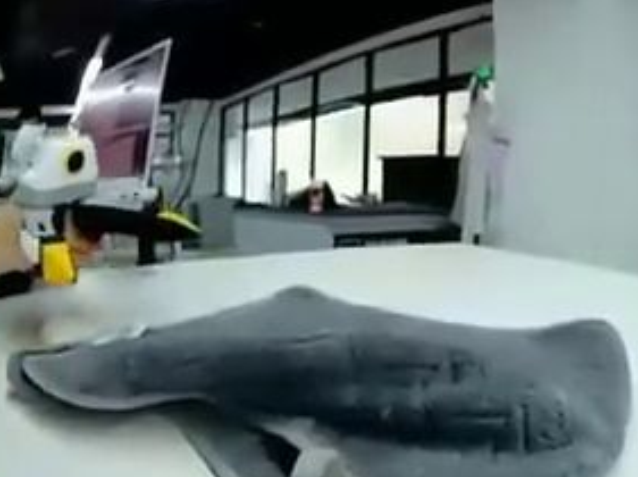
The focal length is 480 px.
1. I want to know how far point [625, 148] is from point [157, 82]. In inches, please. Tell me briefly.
I'd say 96.1 inches.
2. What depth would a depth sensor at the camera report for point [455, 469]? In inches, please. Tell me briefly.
Approximately 7.4 inches.
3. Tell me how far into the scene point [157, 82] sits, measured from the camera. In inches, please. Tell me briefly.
It's about 27.9 inches away.
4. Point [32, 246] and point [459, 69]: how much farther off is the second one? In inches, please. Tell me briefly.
Close to 134.1 inches.
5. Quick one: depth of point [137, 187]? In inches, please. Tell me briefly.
Point [137, 187] sits about 28.1 inches away.
